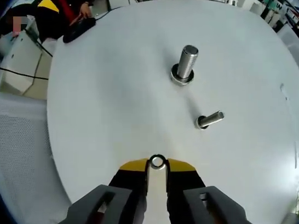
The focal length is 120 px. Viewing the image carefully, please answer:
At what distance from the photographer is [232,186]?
0.421 ft

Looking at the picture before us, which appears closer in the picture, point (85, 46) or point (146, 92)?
point (146, 92)

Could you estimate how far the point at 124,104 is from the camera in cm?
17.2

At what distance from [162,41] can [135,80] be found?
105 millimetres

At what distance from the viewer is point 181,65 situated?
0.137 m

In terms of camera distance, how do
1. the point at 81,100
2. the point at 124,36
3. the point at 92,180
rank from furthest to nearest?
1. the point at 124,36
2. the point at 81,100
3. the point at 92,180

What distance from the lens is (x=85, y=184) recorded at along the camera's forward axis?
5.64 inches

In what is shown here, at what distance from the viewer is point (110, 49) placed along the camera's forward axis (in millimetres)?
202

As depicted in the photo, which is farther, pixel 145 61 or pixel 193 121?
pixel 145 61

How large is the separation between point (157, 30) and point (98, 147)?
25.8 centimetres

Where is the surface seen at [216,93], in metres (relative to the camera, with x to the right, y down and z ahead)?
(0.112, -0.030, 0.168)

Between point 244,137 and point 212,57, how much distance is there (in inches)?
6.35

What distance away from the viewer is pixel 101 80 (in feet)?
0.606

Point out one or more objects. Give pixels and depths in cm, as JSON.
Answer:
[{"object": "small metal washer", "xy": [158, 162], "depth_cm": 12.9}, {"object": "large bolt", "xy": [185, 64], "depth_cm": 13.0}, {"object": "small bolt", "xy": [209, 120], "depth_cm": 12.4}]

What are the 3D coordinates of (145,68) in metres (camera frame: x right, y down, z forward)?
(-0.006, -0.073, 0.186)

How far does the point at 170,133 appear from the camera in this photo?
0.519ft

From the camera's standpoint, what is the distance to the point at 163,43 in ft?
0.652

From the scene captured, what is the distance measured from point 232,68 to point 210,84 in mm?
81
